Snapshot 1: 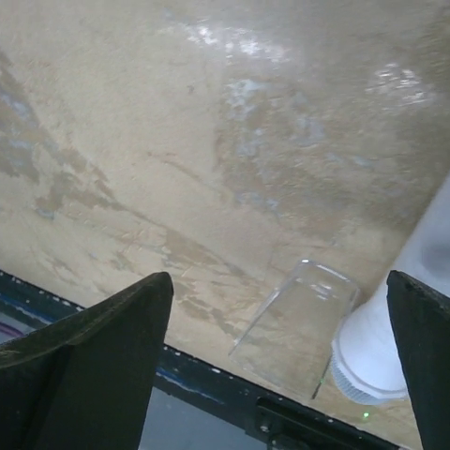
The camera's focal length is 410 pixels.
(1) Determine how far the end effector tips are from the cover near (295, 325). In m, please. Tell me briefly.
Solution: Distance from the fingertips to the cover near (295, 325): 0.140 m.
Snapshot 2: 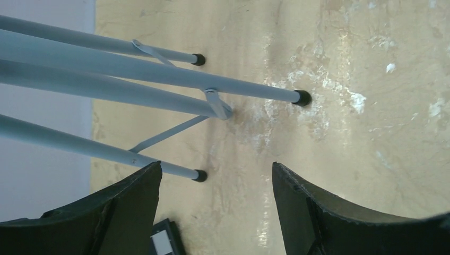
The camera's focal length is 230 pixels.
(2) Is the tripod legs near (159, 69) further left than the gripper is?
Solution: yes
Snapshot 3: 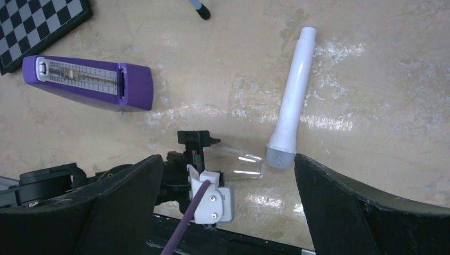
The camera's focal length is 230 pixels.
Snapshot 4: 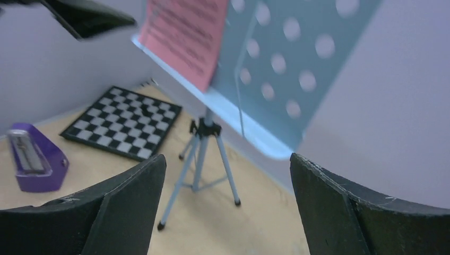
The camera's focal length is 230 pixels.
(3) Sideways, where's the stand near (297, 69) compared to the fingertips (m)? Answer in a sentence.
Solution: Relative to the jaws, the side-to-side position of the stand near (297, 69) is 0.082 m to the right.
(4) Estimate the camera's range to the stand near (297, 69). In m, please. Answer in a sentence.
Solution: The distance between the lens and the stand near (297, 69) is 0.270 m.
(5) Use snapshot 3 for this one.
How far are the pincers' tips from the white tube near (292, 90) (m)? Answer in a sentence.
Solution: From the end effector fingertips to the white tube near (292, 90) it is 0.262 m.
